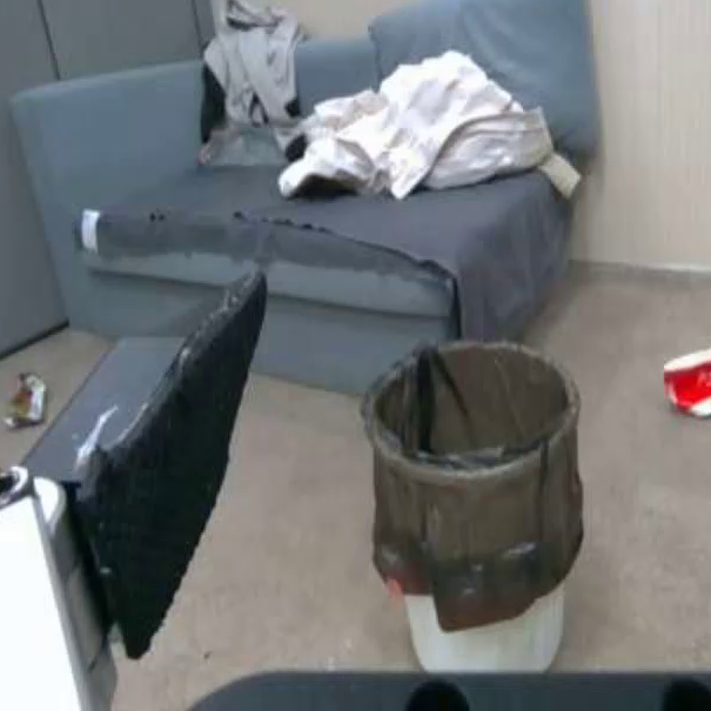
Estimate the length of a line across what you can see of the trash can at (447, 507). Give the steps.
Actual size ≈ 22.9 cm
Edge pixels: (375, 510), (581, 504)
Size in pixels = √((581 - 375)² + (510 - 504)²) = 206 px
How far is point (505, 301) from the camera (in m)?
1.191
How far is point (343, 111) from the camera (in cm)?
154.2
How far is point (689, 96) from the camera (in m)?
1.475
